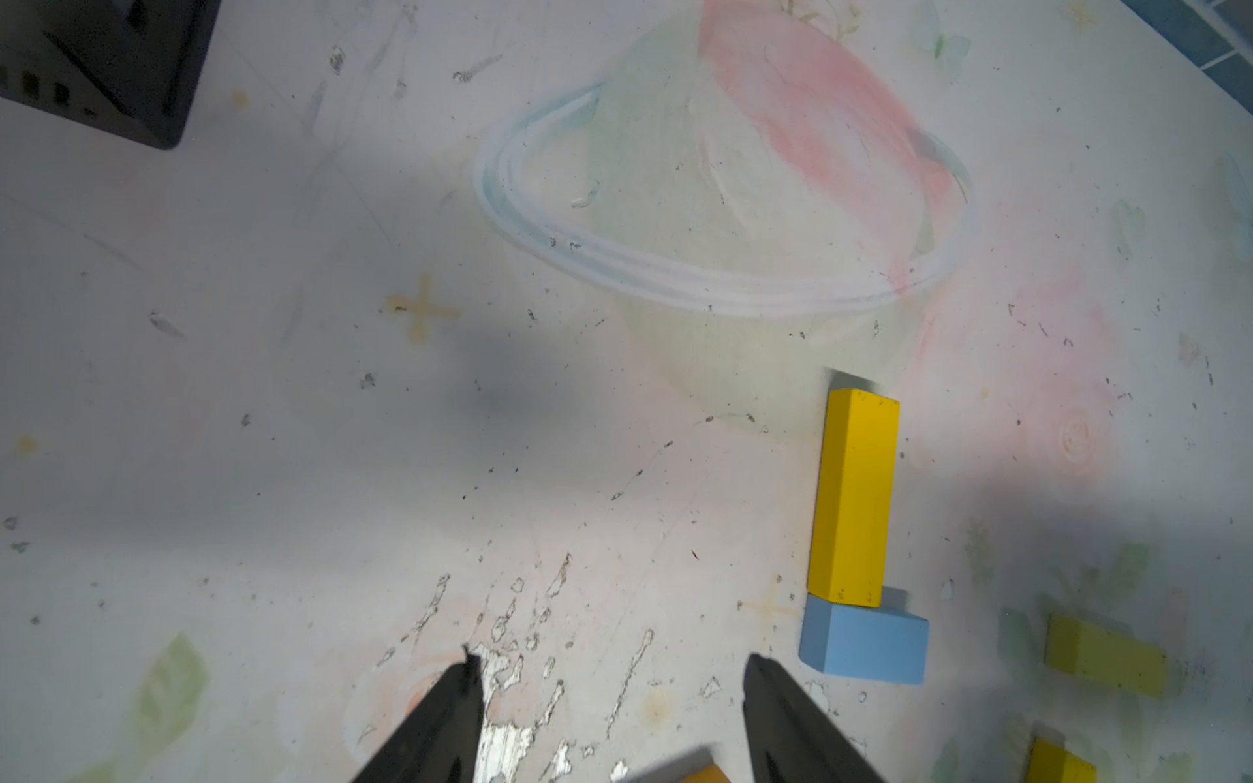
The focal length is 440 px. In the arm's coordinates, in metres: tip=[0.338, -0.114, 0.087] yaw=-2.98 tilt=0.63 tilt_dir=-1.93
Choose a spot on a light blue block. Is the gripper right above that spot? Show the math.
Light blue block: at (864, 643)
Going straight down, the gripper lands at: (545, 571)
Offset right in the image: about 0.139 m
Offset up in the image: about -0.037 m
Image right, in the arm's axes = (cos(yaw), sin(yaw)) = (cos(-2.98), sin(-2.98)) = (-0.987, -0.161)
Image up, in the arm's axes = (-sin(yaw), cos(yaw)) = (0.161, -0.987)
Move = offset right * image right + offset up * image up = 0.139 * (-0.987, -0.161) + (-0.037) * (0.161, -0.987) = (-0.143, 0.014) m
New position = tip + move = (0.338, -0.114) + (-0.143, 0.014) = (0.195, -0.100) m
Distance to move = sqrt((-0.143)^2 + 0.014^2) = 0.144 m
Lined up (within 0.02 m)? 0.144 >= 0.02, so no
